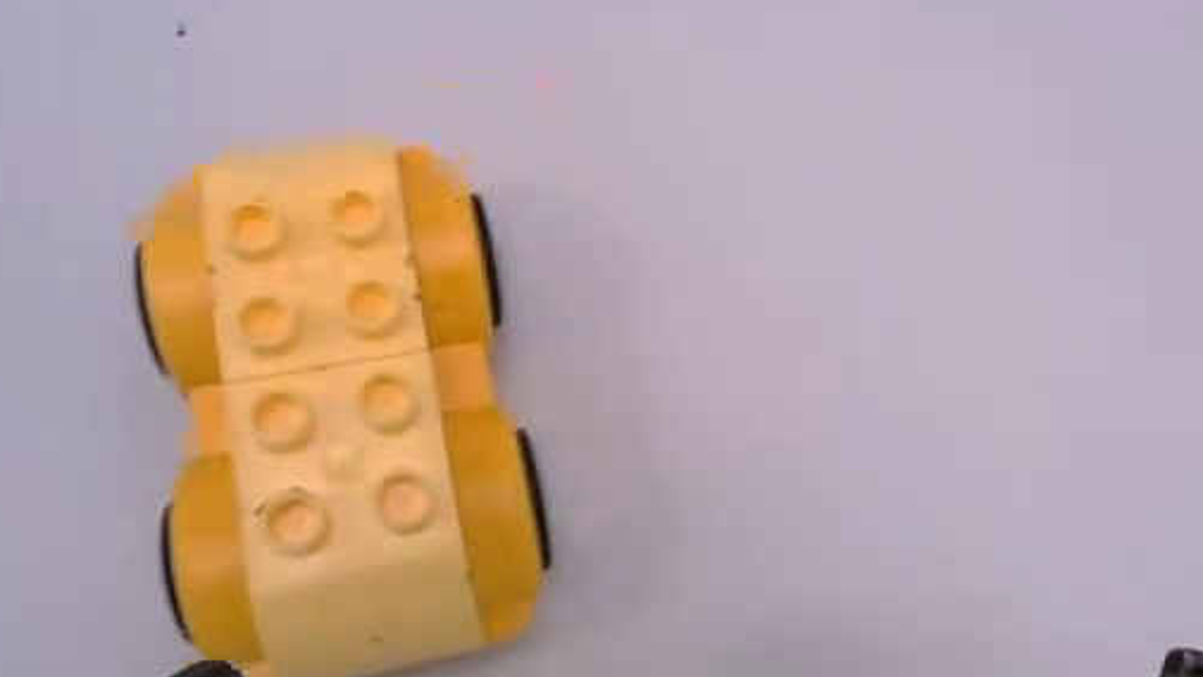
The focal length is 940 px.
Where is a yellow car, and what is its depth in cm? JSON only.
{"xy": [346, 415], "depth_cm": 14.4}
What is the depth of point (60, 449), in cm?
17.0
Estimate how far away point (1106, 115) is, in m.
0.243
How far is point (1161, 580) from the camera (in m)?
0.208
